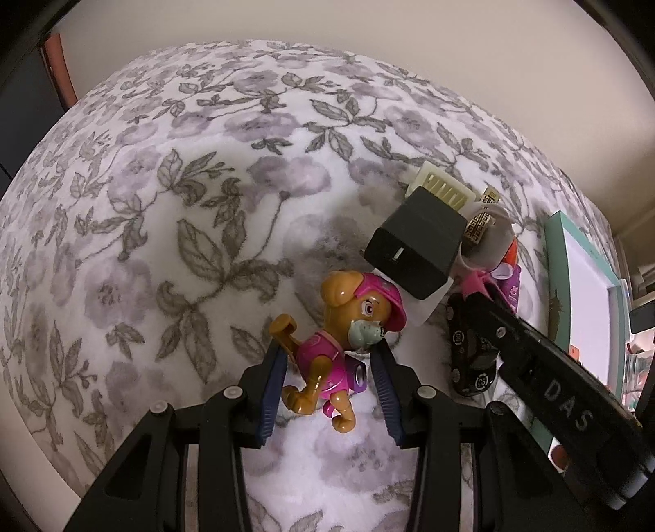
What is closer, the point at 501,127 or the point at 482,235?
the point at 482,235

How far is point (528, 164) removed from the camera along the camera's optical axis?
0.255 metres

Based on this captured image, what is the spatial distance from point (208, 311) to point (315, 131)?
0.180 meters

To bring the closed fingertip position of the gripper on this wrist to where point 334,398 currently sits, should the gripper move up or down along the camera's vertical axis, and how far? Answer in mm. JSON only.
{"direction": "down", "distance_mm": 21}

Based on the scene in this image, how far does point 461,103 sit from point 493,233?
286mm

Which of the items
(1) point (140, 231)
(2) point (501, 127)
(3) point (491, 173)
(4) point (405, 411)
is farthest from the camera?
(2) point (501, 127)

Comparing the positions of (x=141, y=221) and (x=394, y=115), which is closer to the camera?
(x=141, y=221)

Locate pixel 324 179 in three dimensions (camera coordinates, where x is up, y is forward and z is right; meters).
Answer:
(0.079, 0.185, -0.002)

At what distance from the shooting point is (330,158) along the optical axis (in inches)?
7.65

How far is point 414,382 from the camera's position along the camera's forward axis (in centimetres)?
8.1

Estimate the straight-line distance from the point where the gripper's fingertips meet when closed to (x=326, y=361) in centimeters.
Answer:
3.2

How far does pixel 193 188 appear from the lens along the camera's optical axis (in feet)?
0.554

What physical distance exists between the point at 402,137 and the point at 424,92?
0.155m

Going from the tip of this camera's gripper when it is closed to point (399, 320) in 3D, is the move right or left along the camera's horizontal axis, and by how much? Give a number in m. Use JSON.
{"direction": "right", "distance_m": 0.034}

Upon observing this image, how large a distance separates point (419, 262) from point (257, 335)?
9.7 centimetres

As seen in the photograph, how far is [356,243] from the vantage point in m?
0.170

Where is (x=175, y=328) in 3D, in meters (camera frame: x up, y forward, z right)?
(-0.029, 0.135, -0.094)

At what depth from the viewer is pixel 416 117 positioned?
0.237 meters

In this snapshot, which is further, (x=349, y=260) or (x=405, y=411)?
(x=349, y=260)

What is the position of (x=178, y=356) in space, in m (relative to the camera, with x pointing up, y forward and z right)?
(-0.045, 0.129, -0.090)

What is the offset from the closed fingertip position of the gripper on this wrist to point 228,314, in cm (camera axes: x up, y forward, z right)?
(1.5, 1.2, -5.9)

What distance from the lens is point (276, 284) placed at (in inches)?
6.02

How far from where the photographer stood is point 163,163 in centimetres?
17.6

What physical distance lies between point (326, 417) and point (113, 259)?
19.0 cm

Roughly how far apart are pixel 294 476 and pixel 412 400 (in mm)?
99

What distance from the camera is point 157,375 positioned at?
0.122 m

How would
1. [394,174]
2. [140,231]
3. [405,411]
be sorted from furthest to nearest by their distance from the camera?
[394,174]
[140,231]
[405,411]
